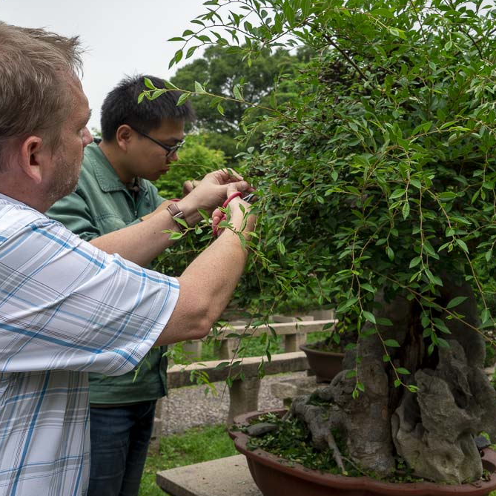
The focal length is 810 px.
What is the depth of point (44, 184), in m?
1.436
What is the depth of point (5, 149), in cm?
138.9
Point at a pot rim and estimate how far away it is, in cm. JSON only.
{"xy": [368, 482], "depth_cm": 163.2}
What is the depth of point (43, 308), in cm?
128.6
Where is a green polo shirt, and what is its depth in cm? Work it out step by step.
Location: (97, 221)
Endpoints: (96, 143), (135, 402)
Apparent size = √((135 - 96)² + (402 - 143)²) = 262 px
True size ≈ 66.9 cm
Depth = focal length × true size / apparent size = 810 × 66.9 / 262 = 206.8 cm
